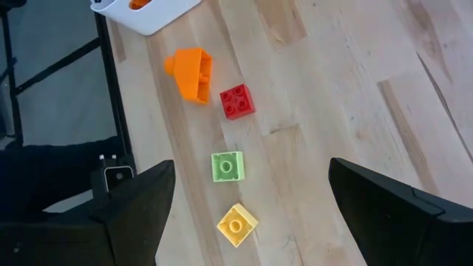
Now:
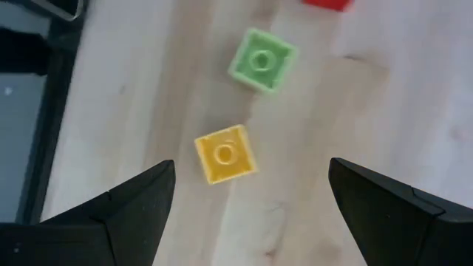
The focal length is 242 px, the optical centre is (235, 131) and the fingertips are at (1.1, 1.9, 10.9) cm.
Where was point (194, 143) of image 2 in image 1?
[217, 228]
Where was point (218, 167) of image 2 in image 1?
[236, 234]
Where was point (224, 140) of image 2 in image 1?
[231, 218]
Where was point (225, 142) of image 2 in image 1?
[232, 219]
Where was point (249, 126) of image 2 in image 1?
[243, 200]
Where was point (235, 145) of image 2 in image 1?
[238, 217]
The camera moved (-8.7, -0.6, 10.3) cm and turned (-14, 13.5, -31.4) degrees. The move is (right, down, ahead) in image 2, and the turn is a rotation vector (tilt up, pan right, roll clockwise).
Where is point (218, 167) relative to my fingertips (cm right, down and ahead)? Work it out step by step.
In image 1: (236, 234)
Lens distortion: small
Without the rotation = (236, 234) rotated by (14, -13.5, 31.4) degrees = (144, 146)
Parallax in x = 144 - 218 = -74 px
Pixels from centre = 144 - 235 = -91 px
Depth = (focal length * move right - pixels from centre * move ahead) / parallax = (242 * (-8.7) - (-91) * 10.3) / (-74) = (-2105.4 - (-937.3)) / (-74) = -1168.1 / (-74) = 15.8 cm
Right of the camera = (x - centre x) * depth / focal length = (218 - 235) * 15.8 / 242 = -1.1 cm
Down from the camera = (y - centre y) * depth / focal length = (167 - 131) * 15.8 / 242 = 2.4 cm
Offset = (right, down, depth) - fingertips = (-1.1, 2.4, 15.8) - (1.1, 1.9, 10.9) = (-2.2, 0.5, 4.9) cm
Is that point where the fingertips would close? no
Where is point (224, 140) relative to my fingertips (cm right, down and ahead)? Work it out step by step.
In image 1: (231, 218)
Lens distortion: small
Without the rotation = (231, 218) rotated by (14, -13.5, 31.4) degrees = (147, 131)
Parallax in x = 147 - 224 = -77 px
Pixels from centre = 147 - 235 = -88 px
Depth = (focal length * move right - pixels from centre * move ahead) / parallax = (242 * (-8.7) - (-88) * 10.3) / (-77) = (-2105.4 - (-906.4)) / (-77) = -1199 / (-77) = 15.6 cm
Right of the camera = (x - centre x) * depth / focal length = (224 - 235) * 15.6 / 242 = -0.7 cm
Down from the camera = (y - centre y) * depth / focal length = (140 - 131) * 15.6 / 242 = 0.6 cm
Offset = (right, down, depth) - fingertips = (-0.7, 0.6, 15.6) - (1.1, 1.9, 10.9) = (-1.8, -1.3, 4.7) cm
Is that point where the fingertips would close? no
